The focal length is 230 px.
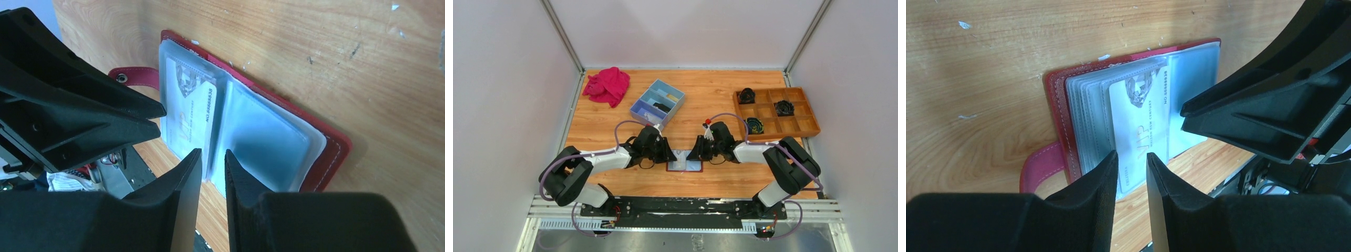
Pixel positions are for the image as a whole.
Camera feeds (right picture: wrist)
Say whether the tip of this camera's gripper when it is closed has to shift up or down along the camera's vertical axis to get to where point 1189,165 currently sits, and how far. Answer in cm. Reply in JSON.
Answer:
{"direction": "down", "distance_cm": 2.3}

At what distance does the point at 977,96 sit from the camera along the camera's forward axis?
104mm

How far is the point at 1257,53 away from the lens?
269 mm

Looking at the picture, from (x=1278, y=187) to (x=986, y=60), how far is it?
1.791 feet

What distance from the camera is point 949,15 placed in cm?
8.9

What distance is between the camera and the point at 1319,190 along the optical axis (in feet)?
1.119

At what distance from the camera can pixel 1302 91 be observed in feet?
0.476

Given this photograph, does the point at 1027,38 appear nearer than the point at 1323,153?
Yes

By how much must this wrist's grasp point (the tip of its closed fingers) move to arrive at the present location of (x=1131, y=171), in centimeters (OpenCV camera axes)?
(0.0, 1.4, 2.0)

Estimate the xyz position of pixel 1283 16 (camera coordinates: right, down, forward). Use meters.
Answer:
(0.191, -0.141, 0.283)

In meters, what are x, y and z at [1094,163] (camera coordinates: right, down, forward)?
(-0.025, 0.023, 0.149)

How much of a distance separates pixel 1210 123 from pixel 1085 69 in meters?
0.096

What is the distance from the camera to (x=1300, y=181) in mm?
374

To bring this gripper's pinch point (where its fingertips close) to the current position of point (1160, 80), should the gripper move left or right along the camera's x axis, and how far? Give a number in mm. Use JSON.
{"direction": "right", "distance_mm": 20}

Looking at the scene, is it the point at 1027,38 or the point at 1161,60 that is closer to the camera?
the point at 1027,38

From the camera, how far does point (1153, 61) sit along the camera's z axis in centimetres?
15.4

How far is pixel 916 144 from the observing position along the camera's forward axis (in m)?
0.096

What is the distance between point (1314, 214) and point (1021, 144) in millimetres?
128

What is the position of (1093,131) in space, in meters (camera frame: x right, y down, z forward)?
(-0.024, 0.002, 0.139)

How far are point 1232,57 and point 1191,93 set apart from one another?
8.3 centimetres

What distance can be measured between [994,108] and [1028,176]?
0.144ft

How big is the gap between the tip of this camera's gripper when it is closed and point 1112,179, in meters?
0.037

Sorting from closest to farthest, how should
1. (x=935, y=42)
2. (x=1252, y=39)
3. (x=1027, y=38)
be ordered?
(x=935, y=42)
(x=1027, y=38)
(x=1252, y=39)

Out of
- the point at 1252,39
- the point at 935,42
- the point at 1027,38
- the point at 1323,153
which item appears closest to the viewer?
the point at 935,42

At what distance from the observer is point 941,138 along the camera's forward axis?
0.331ft

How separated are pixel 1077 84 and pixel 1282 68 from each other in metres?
0.144

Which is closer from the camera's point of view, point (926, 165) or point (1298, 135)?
point (926, 165)
